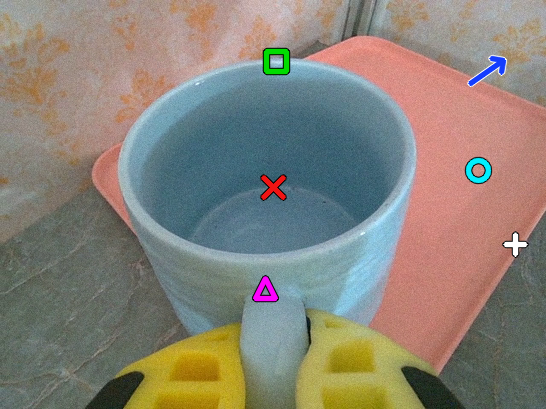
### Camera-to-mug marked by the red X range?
0.16 metres.

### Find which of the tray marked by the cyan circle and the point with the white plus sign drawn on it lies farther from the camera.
The tray marked by the cyan circle.

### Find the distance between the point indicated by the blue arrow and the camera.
0.41 metres.

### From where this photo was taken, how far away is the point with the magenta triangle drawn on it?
0.08 metres.

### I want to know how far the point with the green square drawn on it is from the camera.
0.13 metres.

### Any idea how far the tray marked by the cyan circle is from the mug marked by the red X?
0.22 metres.

